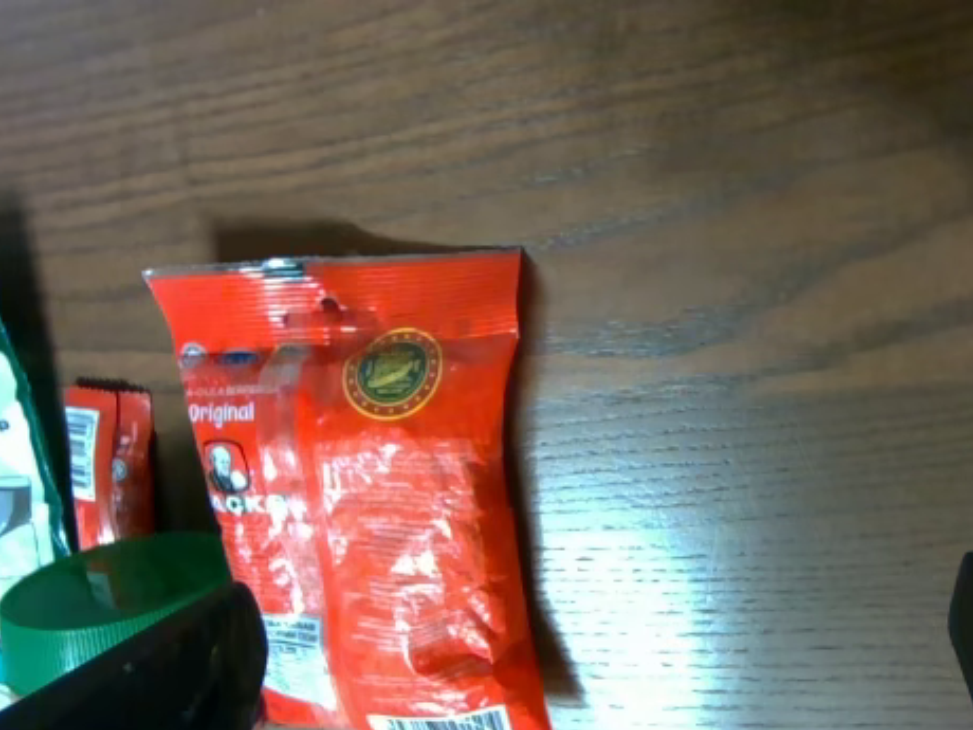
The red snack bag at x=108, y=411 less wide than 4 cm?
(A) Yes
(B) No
A
